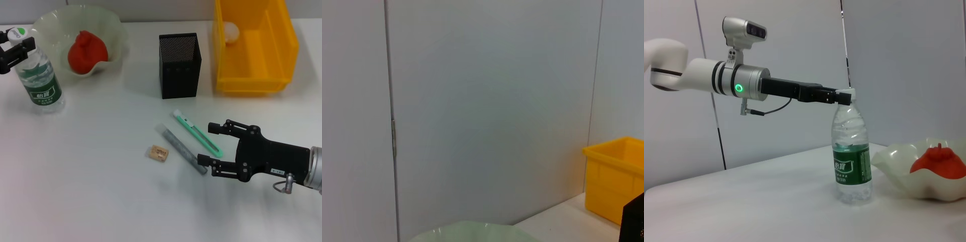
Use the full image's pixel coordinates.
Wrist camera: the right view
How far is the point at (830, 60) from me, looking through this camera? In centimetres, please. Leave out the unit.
90.7
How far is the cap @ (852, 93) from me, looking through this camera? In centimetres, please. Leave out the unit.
47.4
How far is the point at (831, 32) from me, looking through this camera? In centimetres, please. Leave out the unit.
90.0
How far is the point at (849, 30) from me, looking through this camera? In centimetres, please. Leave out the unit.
88.5
